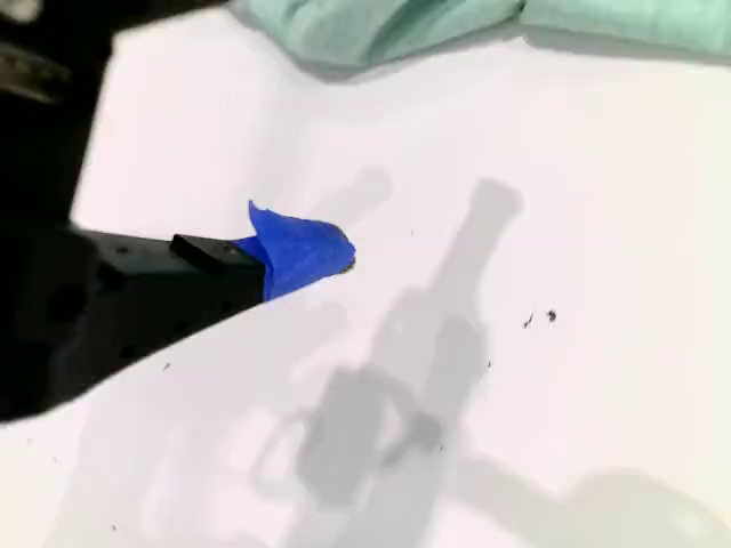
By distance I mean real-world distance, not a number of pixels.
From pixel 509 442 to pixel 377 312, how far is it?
0.226ft

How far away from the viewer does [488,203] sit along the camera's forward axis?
186 millimetres

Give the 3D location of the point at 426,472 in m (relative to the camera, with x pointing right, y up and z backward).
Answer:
(0.012, -0.078, -0.170)

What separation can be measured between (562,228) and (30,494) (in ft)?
0.931

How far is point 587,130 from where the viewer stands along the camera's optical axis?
0.176m

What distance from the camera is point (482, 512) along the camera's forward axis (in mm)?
160

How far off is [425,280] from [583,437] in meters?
0.078

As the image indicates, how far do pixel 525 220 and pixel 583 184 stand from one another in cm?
2.3

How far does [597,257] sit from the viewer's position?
16.4cm

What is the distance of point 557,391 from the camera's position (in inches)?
6.28

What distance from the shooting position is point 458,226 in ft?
0.618

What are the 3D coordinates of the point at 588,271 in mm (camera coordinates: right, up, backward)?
(66, -3, -164)

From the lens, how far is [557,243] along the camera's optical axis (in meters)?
0.171

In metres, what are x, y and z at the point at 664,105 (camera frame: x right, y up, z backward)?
(0.091, 0.058, -0.168)

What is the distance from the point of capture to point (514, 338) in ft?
0.556

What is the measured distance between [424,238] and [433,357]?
2.02 inches

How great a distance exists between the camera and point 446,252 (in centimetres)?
18.8

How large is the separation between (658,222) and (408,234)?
87mm
